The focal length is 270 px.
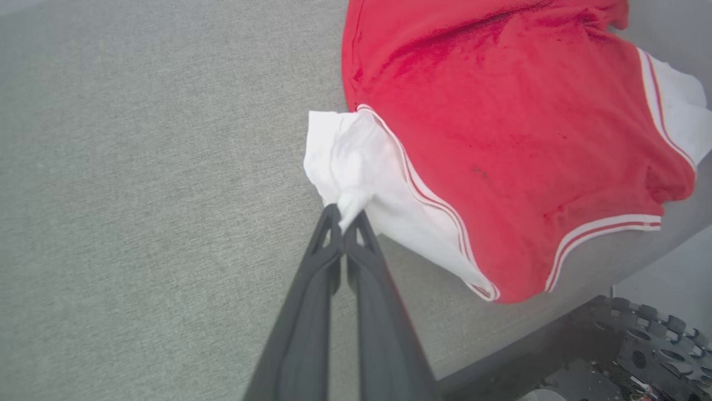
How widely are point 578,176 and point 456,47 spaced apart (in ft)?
0.54

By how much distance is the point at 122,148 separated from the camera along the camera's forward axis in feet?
0.69

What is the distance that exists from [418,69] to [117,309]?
303 millimetres

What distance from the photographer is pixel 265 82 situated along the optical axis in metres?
0.24

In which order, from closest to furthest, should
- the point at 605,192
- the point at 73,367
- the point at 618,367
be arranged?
1. the point at 73,367
2. the point at 605,192
3. the point at 618,367

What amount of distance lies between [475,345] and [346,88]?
229 millimetres

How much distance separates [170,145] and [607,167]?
1.224ft

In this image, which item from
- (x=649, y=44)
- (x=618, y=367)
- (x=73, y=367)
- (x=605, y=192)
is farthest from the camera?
(x=618, y=367)

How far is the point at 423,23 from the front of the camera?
0.25 metres

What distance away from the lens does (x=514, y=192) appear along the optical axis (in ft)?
0.73

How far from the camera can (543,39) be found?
27.2cm

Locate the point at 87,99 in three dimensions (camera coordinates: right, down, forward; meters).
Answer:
(-0.237, -0.082, 0.227)

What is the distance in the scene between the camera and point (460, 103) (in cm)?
24.3

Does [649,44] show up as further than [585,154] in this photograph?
Yes

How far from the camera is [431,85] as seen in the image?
0.810ft

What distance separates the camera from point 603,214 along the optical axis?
225mm

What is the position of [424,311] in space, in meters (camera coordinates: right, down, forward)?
(0.050, 0.087, 0.199)

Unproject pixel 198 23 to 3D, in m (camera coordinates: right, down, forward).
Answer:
(-0.158, -0.170, 0.265)

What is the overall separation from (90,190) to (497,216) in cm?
31.5

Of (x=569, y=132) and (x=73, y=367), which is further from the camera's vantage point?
(x=569, y=132)

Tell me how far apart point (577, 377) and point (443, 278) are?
1.304 ft

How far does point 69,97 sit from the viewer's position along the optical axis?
0.750ft

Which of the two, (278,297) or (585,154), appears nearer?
(278,297)
